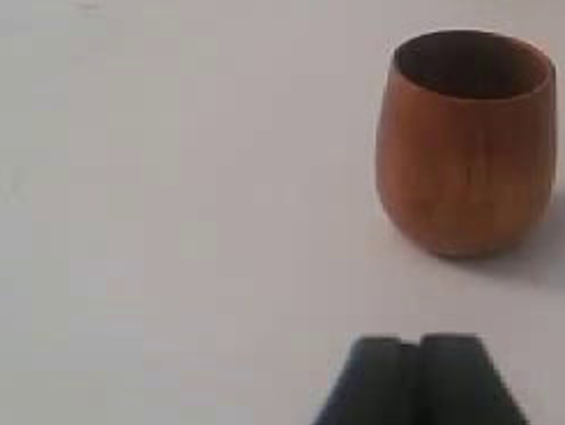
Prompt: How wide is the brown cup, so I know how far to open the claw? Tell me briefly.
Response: roughly 0.069 meters

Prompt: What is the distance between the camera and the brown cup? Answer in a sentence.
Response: Its depth is about 0.422 meters.

